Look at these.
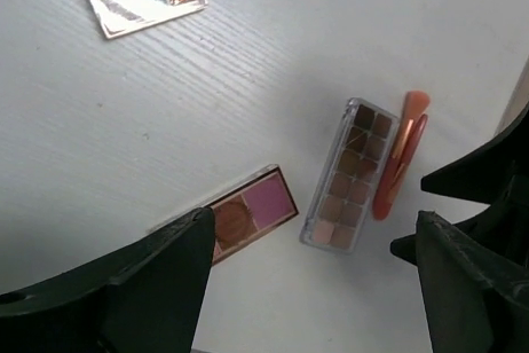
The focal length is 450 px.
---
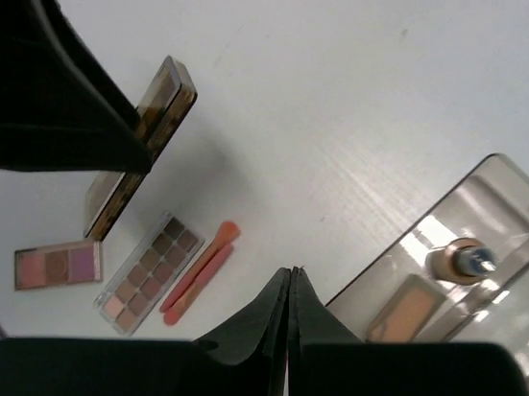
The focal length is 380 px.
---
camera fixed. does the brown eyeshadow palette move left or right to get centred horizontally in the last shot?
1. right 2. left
1

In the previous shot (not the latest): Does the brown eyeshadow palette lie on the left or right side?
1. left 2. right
2

